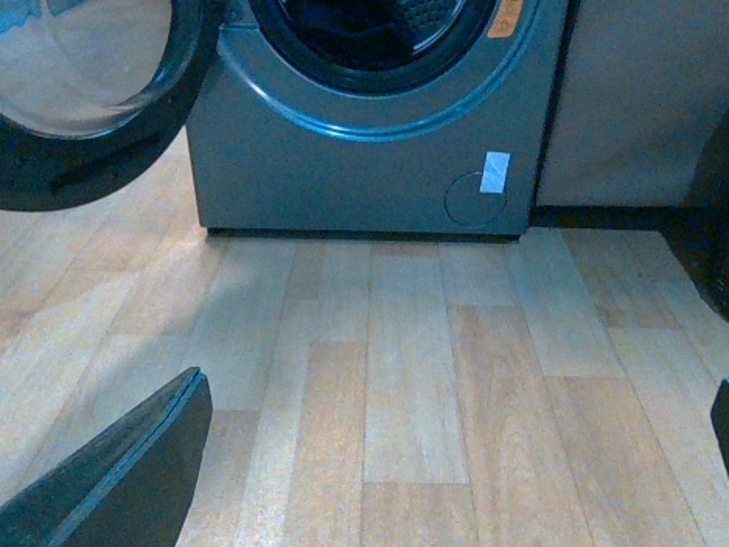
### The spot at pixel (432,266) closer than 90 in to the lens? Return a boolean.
true

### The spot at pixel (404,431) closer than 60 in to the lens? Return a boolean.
true

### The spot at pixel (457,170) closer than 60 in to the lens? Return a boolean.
true

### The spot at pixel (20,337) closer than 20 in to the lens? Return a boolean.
false

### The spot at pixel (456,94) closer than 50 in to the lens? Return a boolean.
true

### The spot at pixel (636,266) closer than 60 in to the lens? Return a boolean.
true

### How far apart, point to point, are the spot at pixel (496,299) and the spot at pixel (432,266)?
5.5 in

